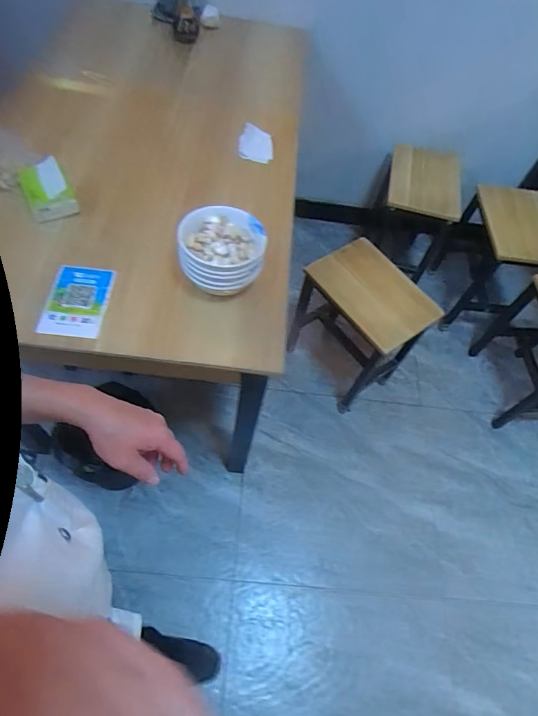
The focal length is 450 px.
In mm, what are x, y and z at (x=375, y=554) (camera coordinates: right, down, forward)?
(305, 562, 1277)

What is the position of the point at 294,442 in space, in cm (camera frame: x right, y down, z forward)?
(8.4, 27.4, 143.8)

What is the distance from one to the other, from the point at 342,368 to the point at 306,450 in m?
0.30

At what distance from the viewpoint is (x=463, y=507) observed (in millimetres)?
1405

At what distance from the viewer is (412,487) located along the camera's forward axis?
1416 mm

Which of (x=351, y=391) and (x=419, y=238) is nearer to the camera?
(x=351, y=391)

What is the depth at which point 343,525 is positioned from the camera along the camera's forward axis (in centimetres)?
131.0

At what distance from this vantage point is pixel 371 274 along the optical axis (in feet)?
4.05

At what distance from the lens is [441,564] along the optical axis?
4.270 feet

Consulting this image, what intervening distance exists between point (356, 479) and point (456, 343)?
654 mm

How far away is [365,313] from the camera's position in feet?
3.85

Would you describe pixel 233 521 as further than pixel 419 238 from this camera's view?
No

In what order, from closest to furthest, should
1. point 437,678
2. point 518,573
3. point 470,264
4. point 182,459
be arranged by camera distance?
point 182,459
point 437,678
point 518,573
point 470,264

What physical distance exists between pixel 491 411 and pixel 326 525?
2.355 ft

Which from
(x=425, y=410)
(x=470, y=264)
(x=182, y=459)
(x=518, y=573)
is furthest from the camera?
(x=470, y=264)

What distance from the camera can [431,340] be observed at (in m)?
1.63

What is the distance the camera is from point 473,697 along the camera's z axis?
1142 millimetres

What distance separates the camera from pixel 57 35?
4.243 ft

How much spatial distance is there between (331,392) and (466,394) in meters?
0.49

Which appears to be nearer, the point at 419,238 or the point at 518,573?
the point at 518,573

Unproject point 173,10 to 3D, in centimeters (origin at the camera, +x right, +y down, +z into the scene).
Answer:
(-25.1, -91.4, 117.3)

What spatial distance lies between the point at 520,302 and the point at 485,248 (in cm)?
35.9

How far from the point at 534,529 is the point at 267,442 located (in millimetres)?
863
